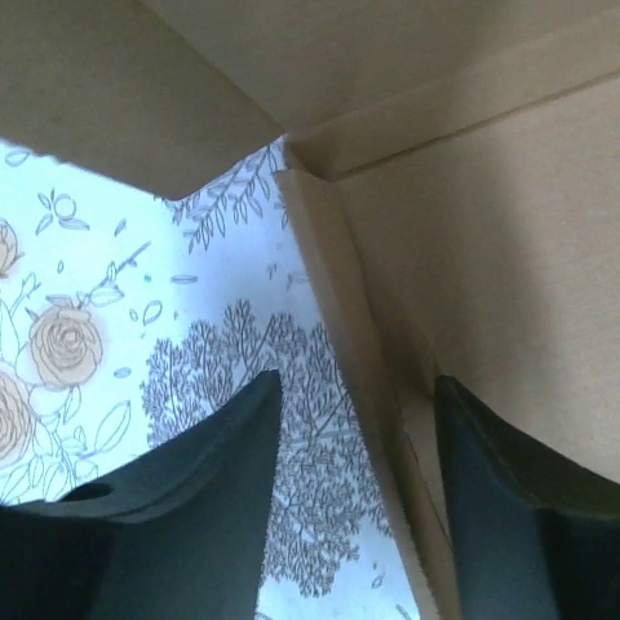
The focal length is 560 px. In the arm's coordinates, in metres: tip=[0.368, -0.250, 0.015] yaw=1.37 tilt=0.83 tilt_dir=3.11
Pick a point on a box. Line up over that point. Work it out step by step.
Box: pixel (601, 180)
Where the gripper would land: (361, 385)
Offset right in the picture ≈ 0.061 m
Offset up in the picture ≈ 0.054 m
Picture right, in the arm's axes = (cos(yaw), sin(yaw)) = (cos(1.37), sin(1.37)) = (0.199, 0.980)
Picture up, in the arm's axes = (-sin(yaw), cos(yaw)) = (-0.980, 0.199)
Move = offset right × picture right + offset up × picture up = 0.061 × (0.199, 0.980) + 0.054 × (-0.980, 0.199) = (-0.041, 0.071) m
Target = tip + move = (0.368, -0.250) + (-0.041, 0.071) = (0.327, -0.179) m
Length of the move = √((-0.041)² + 0.071²) = 0.082 m
Lined up already (within 0.02 m)? 0.082 ≥ 0.02, so no
